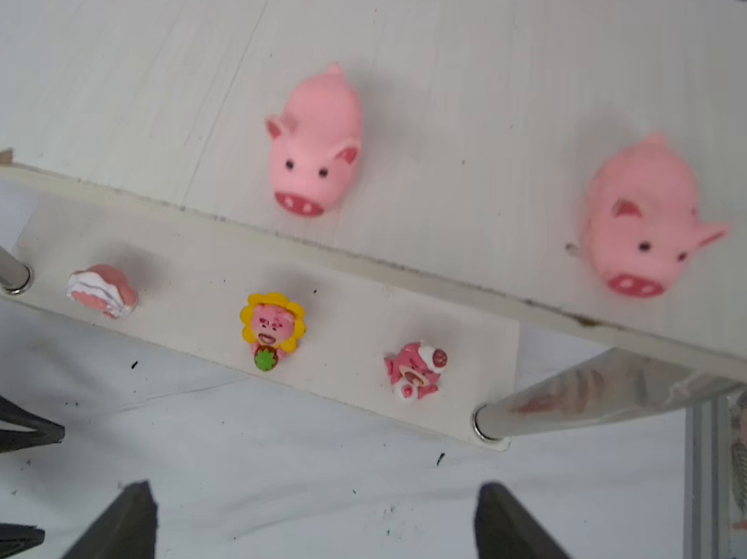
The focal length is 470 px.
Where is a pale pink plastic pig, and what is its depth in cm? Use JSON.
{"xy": [645, 233], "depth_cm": 14.0}
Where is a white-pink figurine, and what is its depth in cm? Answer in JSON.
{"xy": [418, 363], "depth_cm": 37.6}
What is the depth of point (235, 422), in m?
0.468
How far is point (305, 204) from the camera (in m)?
0.157
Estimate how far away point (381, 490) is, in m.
0.447
